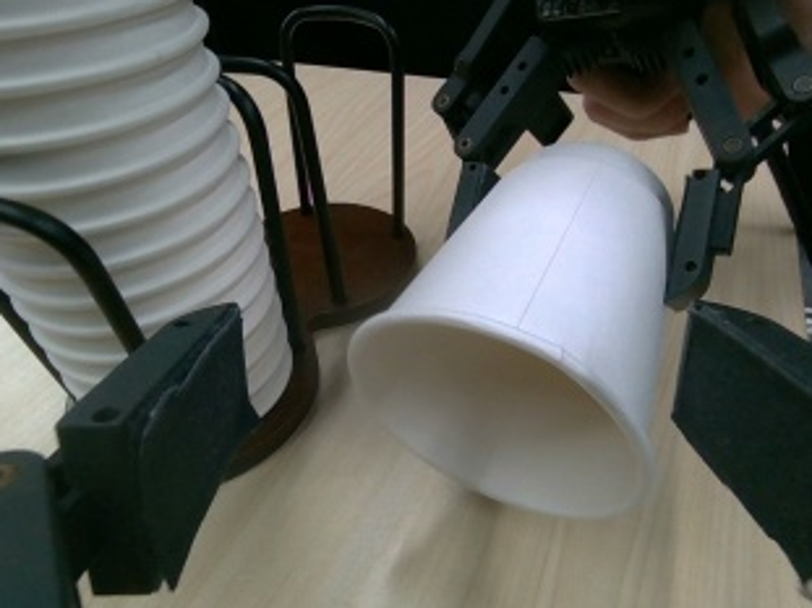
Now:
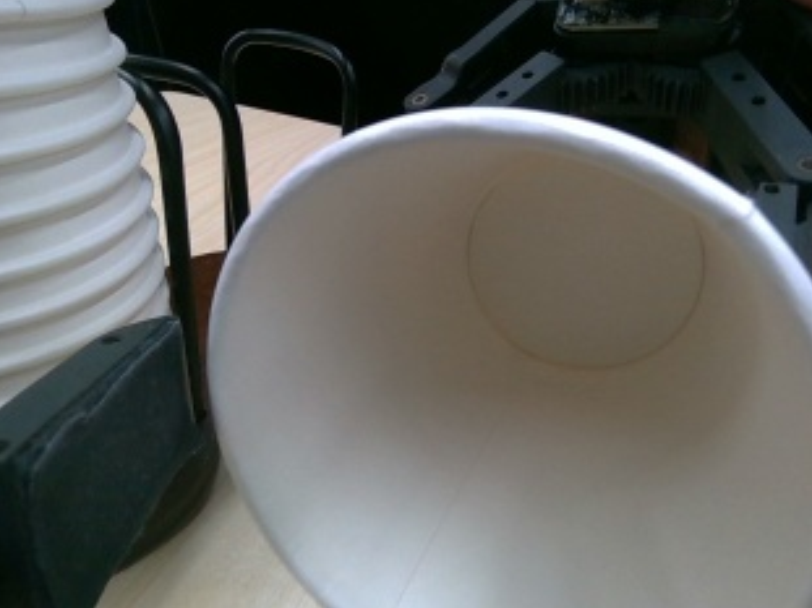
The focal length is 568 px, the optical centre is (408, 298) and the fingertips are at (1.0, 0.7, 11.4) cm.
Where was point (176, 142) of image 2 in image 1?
[261, 127]
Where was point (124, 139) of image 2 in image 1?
[226, 135]
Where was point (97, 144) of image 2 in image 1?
[210, 143]
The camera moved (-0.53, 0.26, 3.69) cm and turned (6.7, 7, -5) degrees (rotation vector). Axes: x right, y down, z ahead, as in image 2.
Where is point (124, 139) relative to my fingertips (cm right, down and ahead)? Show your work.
Match in image 1: (226, 135)
Lens distortion: small
Without the rotation = (226, 135) rotated by (-6.7, -7, 5) degrees = (165, 181)
Parallax in y = 181 − 139 = 42 px
Pixels from centre = 181 − 298 = -117 px
Depth = (focal length × move down − pixels from centre × move ahead) ÷ parallax = (568 × 0.26 − (-117) × 3.69) ÷ 42 = (147.68 − (-431.73)) ÷ 42 = 579.41 ÷ 42 = 13.8 cm
Right of the camera = (x − centre x) × depth ÷ focal length = (124 − 408) × 13.8 ÷ 568 = -6.9 cm
Down from the camera = (y − centre y) × depth ÷ focal length = (139 − 298) × 13.8 ÷ 568 = -3.9 cm
Offset = (right, down, depth) − fingertips = (-6.9, -3.9, 13.8) − (1.0, 0.7, 11.4) = (-7.9, -4.6, 2.4) cm
If I closed now, would that point be between the fingertips? no
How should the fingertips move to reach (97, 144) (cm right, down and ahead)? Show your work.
Match in image 1: (210, 143)
Lens distortion: small
Without the rotation = (210, 143) rotated by (-6.7, -7, 5) degrees = (147, 187)
Parallax in x = 147 − 97 = 50 px
Pixels from centre = 147 − 408 = -261 px
Depth = (focal length × move right − pixels from centre × move ahead) ÷ parallax = (568 × (-0.53) − (-261) × 3.69) ÷ 50 = (-301.04 − (-963.09)) ÷ 50 = 662.05 ÷ 50 = 13.2 cm
Right of the camera = (x − centre x) × depth ÷ focal length = (97 − 408) × 13.2 ÷ 568 = -7.2 cm
Down from the camera = (y − centre y) × depth ÷ focal length = (144 − 298) × 13.2 ÷ 568 = -3.6 cm
Offset = (right, down, depth) − fingertips = (-7.2, -3.6, 13.2) − (1.0, 0.7, 11.4) = (-8.2, -4.3, 1.8) cm
If I closed now, would that point be between the fingertips? no
